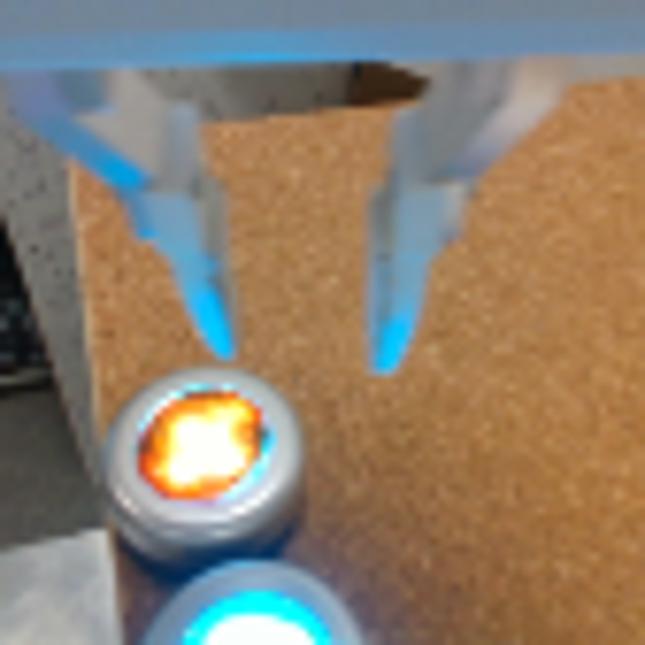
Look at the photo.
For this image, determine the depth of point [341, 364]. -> Maybe 33.6 cm.
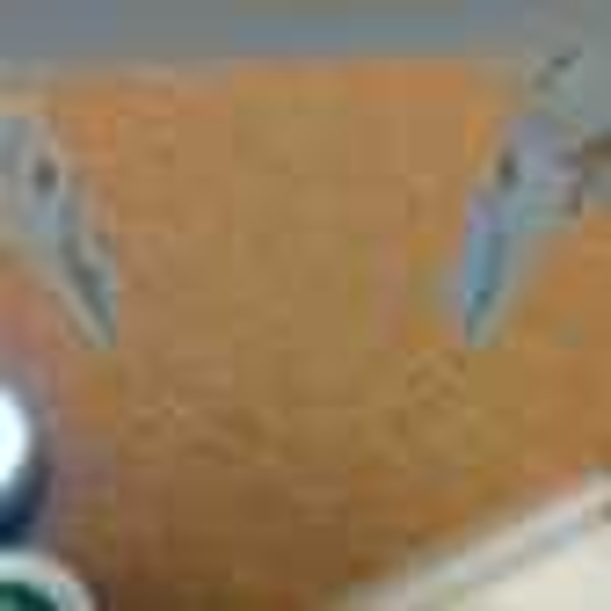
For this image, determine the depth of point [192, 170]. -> Maybe 42.7 cm.
